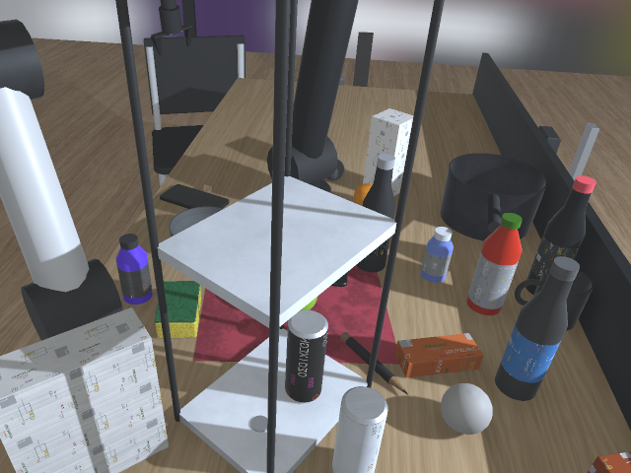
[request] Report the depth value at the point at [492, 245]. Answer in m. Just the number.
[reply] 0.876
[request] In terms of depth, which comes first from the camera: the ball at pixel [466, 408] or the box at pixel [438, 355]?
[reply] ball
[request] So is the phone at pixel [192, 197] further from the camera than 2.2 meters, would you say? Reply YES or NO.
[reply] NO
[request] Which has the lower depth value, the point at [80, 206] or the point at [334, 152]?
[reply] point at [334, 152]
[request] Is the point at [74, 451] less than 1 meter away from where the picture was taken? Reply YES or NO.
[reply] YES
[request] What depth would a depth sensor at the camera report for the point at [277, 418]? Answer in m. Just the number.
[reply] 0.709
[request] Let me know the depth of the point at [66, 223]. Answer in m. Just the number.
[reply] 0.616
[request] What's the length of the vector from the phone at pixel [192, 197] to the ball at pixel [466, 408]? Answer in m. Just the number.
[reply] 0.765
